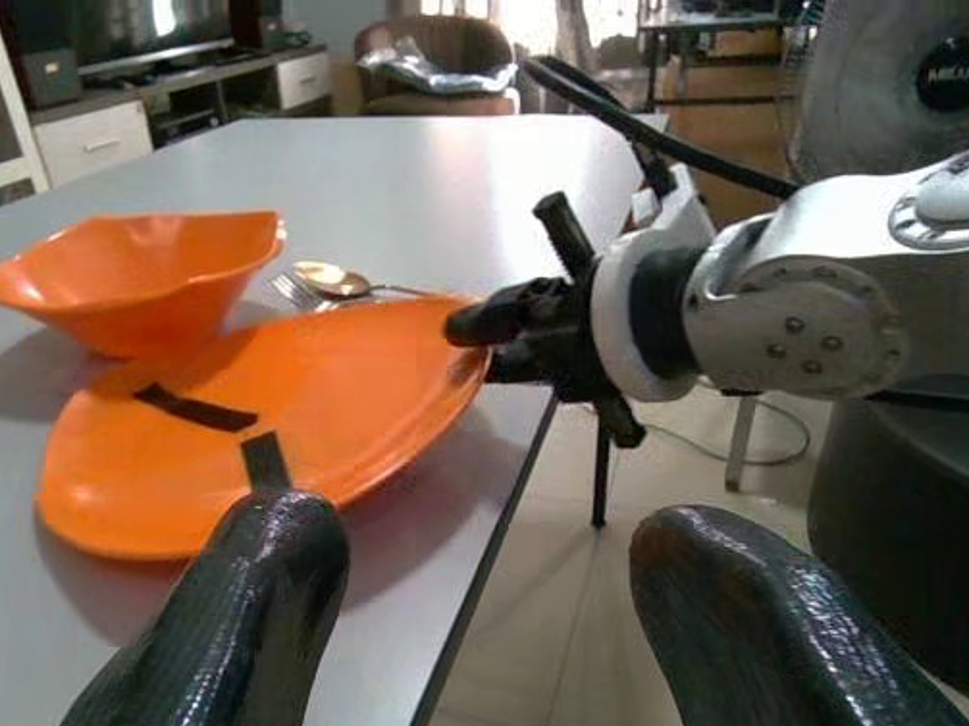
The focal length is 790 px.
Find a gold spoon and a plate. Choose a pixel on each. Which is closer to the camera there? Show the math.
Gold spoon: pixel (332, 280), depth ~ 54.4 cm
Plate: pixel (314, 403), depth ~ 39.7 cm
Depths: 39.7 < 54.4
Closer to the camera: plate
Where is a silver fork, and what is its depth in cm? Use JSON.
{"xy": [286, 284], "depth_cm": 55.9}
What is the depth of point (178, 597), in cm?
7.2
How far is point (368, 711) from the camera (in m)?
0.246
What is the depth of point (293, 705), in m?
0.085
